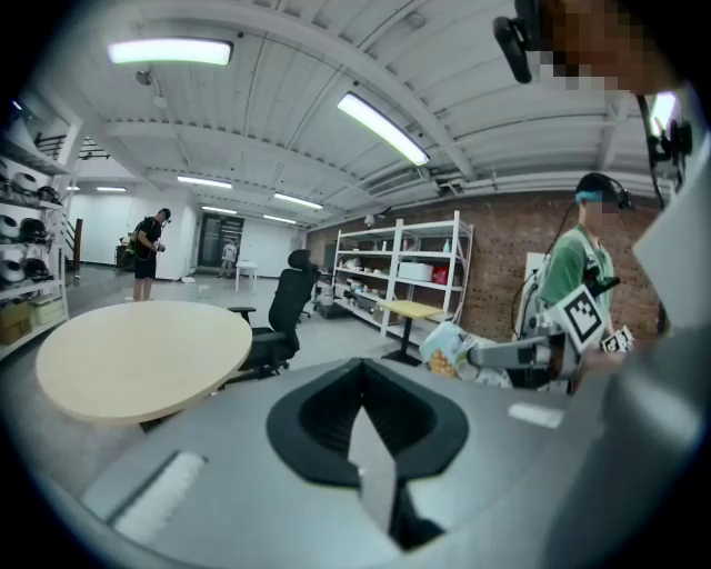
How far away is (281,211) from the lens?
5.143 m

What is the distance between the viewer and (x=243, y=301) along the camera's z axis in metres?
3.276

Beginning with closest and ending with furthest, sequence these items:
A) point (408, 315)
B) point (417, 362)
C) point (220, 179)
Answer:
point (408, 315)
point (417, 362)
point (220, 179)

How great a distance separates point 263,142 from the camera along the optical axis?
189.3 centimetres

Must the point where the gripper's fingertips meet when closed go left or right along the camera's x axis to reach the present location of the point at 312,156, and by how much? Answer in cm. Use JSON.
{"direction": "left", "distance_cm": 72.7}

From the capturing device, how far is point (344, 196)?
3.945 meters

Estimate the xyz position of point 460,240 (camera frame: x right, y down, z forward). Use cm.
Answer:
(160.1, -56.7, 230.1)

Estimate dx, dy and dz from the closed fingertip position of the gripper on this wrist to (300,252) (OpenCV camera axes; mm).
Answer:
(-455, -249, 1174)

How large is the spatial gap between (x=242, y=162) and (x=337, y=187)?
2016mm

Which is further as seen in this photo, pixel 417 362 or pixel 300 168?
pixel 300 168

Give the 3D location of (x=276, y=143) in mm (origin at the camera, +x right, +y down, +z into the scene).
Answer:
(-1226, -2037, 1995)

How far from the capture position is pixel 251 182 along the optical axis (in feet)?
10.856

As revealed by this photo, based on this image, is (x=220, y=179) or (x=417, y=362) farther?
(x=220, y=179)

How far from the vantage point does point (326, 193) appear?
3901 millimetres

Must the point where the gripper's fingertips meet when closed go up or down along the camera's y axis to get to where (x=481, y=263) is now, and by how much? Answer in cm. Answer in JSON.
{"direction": "up", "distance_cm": 24.6}

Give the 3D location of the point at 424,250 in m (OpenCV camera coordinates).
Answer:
(1.221, -0.479, 2.836)

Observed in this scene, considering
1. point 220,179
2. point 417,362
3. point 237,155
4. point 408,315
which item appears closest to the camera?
point 408,315

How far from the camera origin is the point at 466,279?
7.091ft

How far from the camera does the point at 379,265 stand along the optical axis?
3.602 metres

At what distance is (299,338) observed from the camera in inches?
84.91

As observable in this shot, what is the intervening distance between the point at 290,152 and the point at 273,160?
0.543 m

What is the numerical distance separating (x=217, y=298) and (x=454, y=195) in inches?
196.63

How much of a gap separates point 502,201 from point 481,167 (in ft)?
1.957

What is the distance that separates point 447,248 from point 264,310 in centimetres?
333.0

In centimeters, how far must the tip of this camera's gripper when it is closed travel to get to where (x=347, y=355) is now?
200.4

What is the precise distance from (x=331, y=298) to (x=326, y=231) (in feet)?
10.042
